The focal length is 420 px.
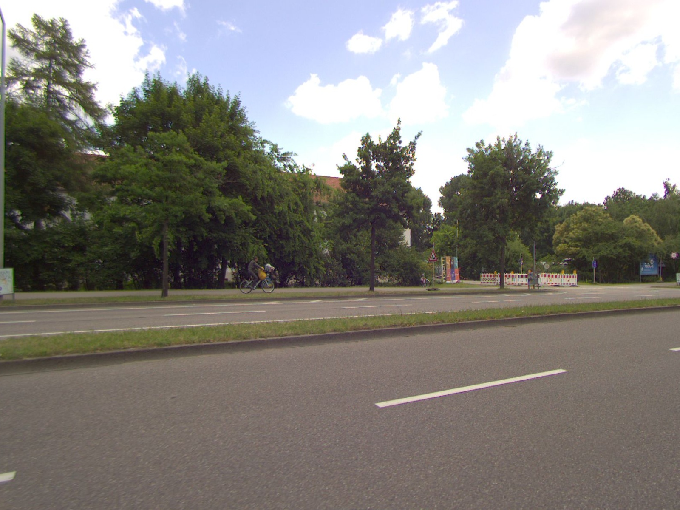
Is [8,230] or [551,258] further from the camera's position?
[551,258]

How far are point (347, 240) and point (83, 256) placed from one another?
17.0 metres

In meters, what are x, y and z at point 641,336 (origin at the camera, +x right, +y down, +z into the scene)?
(5.88, 1.52, 7.80)

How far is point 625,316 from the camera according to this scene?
10.5 meters

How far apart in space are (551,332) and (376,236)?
2674 centimetres

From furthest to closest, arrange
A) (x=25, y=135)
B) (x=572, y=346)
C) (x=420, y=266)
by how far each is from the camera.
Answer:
(x=420, y=266)
(x=25, y=135)
(x=572, y=346)

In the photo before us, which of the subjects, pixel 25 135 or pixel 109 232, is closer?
pixel 25 135

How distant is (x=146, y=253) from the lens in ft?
80.6

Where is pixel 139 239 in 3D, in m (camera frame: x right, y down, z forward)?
(-10.46, -0.77, 22.55)

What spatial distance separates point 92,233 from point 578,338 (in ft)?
82.6

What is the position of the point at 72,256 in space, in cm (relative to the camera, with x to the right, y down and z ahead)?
(-1456, 9, 2375)

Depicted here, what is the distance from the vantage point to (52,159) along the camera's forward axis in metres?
24.0

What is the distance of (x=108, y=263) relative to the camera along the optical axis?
2394 centimetres

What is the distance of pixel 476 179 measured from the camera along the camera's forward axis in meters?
25.9

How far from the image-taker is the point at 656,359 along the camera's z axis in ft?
19.7

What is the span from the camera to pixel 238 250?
24816 mm

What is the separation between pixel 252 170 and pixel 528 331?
2070 cm

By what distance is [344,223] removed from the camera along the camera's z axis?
21.4m

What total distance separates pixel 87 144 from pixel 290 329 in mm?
30810

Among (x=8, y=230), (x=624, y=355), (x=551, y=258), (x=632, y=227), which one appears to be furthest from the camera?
(x=551, y=258)

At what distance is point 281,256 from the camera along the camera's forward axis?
27.7 metres

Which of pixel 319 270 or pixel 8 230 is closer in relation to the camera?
pixel 8 230

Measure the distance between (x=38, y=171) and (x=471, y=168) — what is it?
23663 millimetres
